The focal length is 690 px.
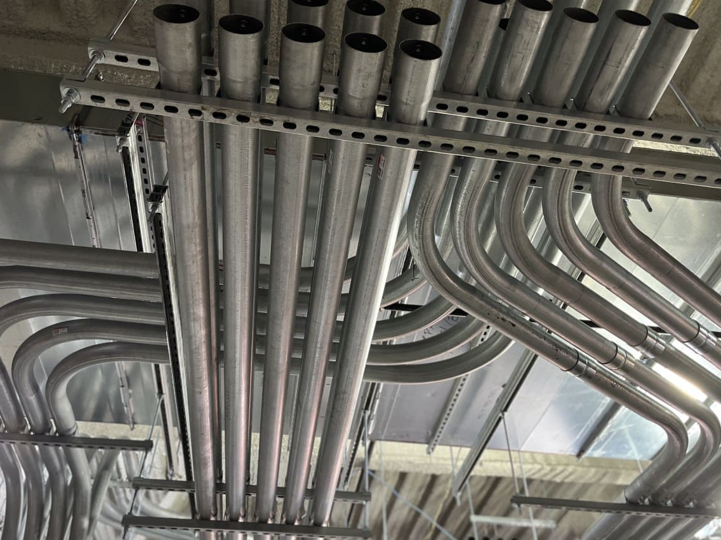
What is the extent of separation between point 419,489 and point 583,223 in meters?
3.45

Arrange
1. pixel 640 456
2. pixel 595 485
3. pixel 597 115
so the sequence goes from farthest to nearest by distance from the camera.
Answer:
pixel 595 485 → pixel 640 456 → pixel 597 115

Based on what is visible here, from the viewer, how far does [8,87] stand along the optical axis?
2180mm

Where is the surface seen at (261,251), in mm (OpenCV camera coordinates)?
(-385, -72, 2675)

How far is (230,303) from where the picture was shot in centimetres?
186

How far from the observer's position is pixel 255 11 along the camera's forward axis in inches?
57.5

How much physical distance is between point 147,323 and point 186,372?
43cm

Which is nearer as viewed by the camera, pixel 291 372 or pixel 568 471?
pixel 291 372

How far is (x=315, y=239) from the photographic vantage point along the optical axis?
2.50m

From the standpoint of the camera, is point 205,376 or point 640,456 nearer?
point 205,376

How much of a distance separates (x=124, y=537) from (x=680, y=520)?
2.51m

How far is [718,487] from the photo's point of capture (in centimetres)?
310

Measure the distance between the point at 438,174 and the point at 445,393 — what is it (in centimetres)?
184

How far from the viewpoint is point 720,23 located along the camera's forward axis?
2.25 meters

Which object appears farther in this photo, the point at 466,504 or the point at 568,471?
the point at 466,504

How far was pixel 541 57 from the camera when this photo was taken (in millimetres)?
1737

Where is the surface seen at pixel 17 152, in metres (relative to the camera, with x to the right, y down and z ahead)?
(-1.10, -0.38, 2.21)

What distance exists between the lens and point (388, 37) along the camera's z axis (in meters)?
2.27

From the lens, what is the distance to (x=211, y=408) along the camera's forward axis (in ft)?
7.63

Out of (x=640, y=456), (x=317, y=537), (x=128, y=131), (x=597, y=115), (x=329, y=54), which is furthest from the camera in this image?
(x=640, y=456)

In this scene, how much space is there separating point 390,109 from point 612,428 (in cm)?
274

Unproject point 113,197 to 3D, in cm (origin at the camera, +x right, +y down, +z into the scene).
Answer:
(-86, -25, 239)

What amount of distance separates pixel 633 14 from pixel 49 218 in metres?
2.00
